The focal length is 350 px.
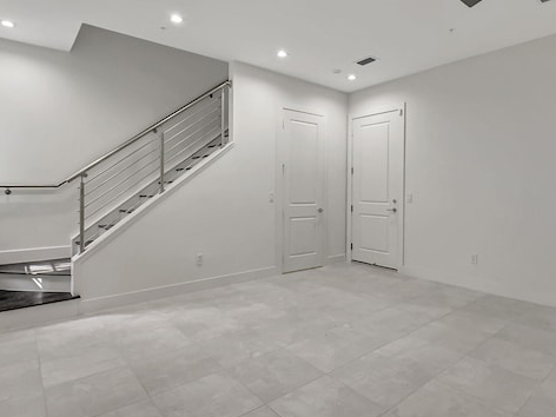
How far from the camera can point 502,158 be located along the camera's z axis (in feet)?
13.1

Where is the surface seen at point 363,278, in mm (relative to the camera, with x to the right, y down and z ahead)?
(1243, 1002, 4930)

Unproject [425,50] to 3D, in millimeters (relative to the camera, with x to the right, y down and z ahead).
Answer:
(1818, -1945, 4023)

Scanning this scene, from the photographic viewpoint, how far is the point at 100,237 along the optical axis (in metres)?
3.89

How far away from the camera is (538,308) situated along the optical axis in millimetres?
3636

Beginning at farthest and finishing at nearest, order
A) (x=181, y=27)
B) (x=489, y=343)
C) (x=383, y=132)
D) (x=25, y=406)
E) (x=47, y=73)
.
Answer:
(x=383, y=132)
(x=47, y=73)
(x=181, y=27)
(x=489, y=343)
(x=25, y=406)

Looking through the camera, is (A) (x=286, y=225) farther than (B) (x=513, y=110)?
Yes

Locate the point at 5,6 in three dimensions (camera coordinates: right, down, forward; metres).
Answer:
(-2.56, -1.92, 3.42)

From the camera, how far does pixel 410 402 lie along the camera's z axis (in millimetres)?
2090

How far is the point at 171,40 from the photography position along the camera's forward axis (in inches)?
159

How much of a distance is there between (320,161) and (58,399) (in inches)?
173

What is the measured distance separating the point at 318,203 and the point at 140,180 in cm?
269

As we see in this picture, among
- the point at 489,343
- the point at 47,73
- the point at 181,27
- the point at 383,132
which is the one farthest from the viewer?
the point at 383,132

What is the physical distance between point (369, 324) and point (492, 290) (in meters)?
1.99

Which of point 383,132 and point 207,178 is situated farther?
point 383,132

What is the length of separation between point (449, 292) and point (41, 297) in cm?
452

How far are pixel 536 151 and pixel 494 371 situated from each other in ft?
8.71

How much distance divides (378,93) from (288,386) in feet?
15.2

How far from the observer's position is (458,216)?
4.47 m

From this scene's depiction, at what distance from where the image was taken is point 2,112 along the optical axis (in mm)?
4279

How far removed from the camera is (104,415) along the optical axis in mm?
2109

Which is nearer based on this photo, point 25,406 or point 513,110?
point 25,406

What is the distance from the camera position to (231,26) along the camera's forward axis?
364 cm
